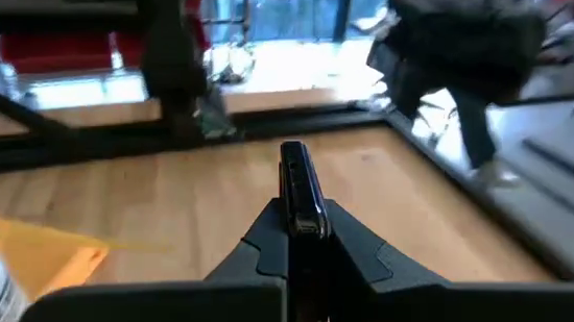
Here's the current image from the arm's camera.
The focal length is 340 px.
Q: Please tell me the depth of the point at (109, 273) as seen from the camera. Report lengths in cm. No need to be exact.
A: Approximately 34 centimeters
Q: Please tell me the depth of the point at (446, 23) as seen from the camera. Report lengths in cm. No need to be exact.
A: Approximately 101 centimeters
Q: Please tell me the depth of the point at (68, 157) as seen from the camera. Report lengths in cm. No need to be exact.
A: Approximately 48 centimeters
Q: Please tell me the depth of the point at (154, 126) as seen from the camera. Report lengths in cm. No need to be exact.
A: Approximately 55 centimeters
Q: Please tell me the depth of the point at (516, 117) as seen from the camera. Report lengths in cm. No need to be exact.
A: Approximately 257 centimeters
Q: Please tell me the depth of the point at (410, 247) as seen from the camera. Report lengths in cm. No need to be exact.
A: Approximately 40 centimeters
